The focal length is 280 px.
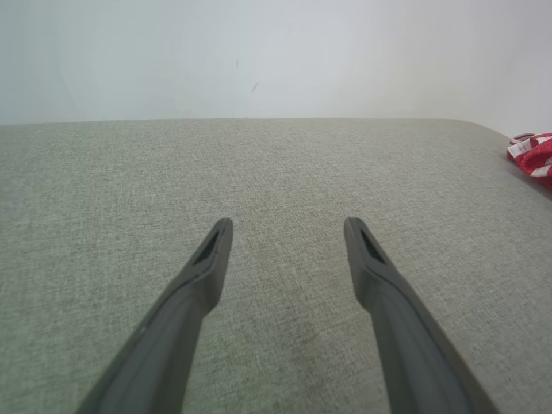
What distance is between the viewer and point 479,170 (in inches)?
12.52

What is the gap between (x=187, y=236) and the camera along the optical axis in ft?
0.503

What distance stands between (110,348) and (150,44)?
429 mm

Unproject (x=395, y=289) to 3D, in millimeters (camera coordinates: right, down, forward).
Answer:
(33, 23, 75)

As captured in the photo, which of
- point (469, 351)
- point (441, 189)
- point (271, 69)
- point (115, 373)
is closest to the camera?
point (115, 373)

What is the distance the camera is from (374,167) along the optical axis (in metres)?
0.270

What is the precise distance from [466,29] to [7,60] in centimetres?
78.2

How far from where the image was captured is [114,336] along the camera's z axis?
10.6cm

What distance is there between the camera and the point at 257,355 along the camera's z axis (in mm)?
109

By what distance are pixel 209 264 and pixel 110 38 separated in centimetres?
43.6

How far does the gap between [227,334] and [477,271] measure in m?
0.160

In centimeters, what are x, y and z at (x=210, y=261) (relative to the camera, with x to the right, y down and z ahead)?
(-2.0, 1.7, 8.6)

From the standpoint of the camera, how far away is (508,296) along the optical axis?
160 millimetres

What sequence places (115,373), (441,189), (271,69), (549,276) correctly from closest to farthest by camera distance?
(115,373) < (549,276) < (441,189) < (271,69)

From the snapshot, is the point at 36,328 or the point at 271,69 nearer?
the point at 36,328

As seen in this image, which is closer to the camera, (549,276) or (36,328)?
(36,328)

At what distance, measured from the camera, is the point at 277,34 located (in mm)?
458

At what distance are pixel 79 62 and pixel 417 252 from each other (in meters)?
0.469

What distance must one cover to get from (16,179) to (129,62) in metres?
0.301

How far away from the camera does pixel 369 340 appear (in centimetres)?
12.3

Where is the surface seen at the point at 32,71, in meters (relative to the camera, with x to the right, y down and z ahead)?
(-0.318, -0.178, 0.369)

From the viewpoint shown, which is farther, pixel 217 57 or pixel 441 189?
pixel 217 57

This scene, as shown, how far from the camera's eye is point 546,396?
0.115 metres
